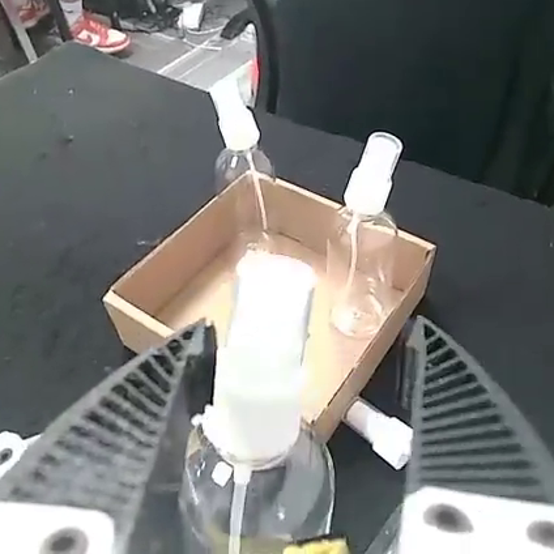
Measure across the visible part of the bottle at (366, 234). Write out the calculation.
Actual size ≈ 3.7 cm
Opposite edges: (331, 232), (397, 236)
Apparent size = √((397 - 331)² + (236 - 232)²) = 66 px
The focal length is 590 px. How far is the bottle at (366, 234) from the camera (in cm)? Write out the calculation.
Distance from the camera = focal length × actual size / apparent size = 590 × 3.7 / 66 = 33.1 cm
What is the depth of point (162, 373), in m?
0.103
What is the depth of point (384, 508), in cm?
30.8
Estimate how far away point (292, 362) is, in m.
0.130
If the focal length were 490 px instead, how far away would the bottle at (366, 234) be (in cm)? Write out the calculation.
Distance from the camera = focal length × actual size / apparent size = 490 × 3.7 / 66 = 27.5 cm
